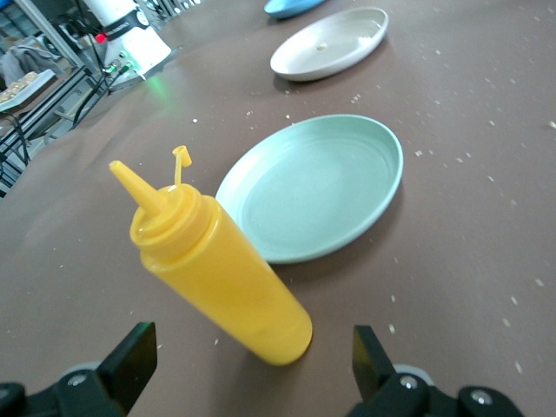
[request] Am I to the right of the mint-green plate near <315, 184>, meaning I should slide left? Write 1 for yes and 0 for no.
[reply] 0
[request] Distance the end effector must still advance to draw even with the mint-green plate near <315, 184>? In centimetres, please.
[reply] 20.0 cm
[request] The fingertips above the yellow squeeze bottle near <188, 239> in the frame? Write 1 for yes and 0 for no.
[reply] 0
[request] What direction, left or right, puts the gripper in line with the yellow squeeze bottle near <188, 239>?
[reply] left
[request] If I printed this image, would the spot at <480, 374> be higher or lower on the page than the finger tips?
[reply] lower
